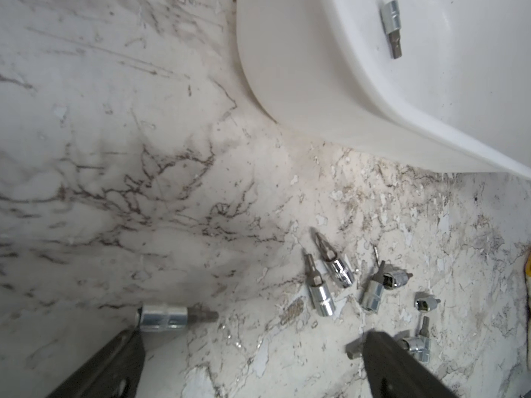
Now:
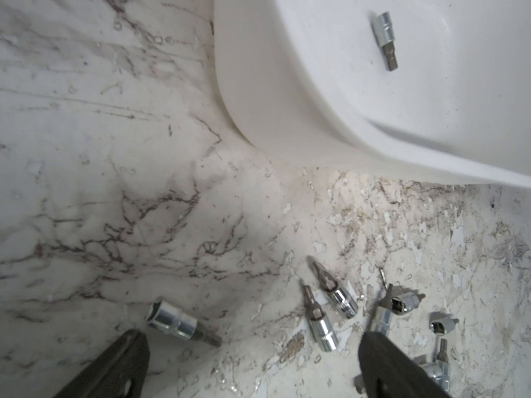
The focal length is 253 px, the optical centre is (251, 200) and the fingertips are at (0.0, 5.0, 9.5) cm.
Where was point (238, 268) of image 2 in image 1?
[247, 231]
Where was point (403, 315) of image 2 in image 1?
[392, 291]
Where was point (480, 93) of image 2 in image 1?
[473, 88]
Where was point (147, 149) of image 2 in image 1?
[167, 106]
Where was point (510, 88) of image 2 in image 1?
[502, 85]
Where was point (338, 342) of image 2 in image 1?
[334, 310]
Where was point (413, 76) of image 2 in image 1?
[414, 67]
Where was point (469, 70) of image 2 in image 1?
[465, 67]
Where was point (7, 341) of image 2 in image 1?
[29, 279]
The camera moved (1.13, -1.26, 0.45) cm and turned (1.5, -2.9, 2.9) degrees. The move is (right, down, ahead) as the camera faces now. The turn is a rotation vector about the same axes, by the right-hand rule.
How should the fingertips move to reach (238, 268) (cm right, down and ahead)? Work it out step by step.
Match in image 1: (247, 231)
Lens distortion: small
Corrected for the turn = (247, 231) rotated by (-1.5, 2.9, -2.9) degrees = (262, 238)
Shift in y = 238 - 268 = -30 px
Pixels from centre = 238 - 200 = 38 px
Depth = (focal length * move down - pixels from centre * move ahead) / shift = (253 * (-1.26) - 38 * 0.45) / (-30) = (-318.78 - 17.1) / (-30) = -335.88 / (-30) = 11.2 cm
Right of the camera ≈ -0.5 cm
Down from the camera ≈ 2.8 cm
Offset = (right, down, depth) - fingertips = (-0.5, 2.8, 11.2) - (0.0, 5.0, 9.5) = (-0.5, -2.2, 1.7) cm
Between the fingers? no
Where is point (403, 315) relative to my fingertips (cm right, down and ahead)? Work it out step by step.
Match in image 1: (392, 291)
Lens distortion: small
Corrected for the turn = (392, 291) rotated by (-1.5, 2.9, -2.9) degrees = (416, 294)
Shift in y = 294 - 315 = -21 px
Pixels from centre = 294 - 200 = 94 px
Depth = (focal length * move down - pixels from centre * move ahead) / shift = (253 * (-1.26) - 94 * 0.45) / (-21) = (-318.78 - 42.3) / (-21) = -361.08 / (-21) = 17.2 cm
Right of the camera ≈ 10.4 cm
Down from the camera ≈ 7.4 cm
Offset = (right, down, depth) - fingertips = (10.4, 7.4, 17.2) - (0.0, 5.0, 9.5) = (10.4, 2.4, 7.7) cm
Between the fingers? no
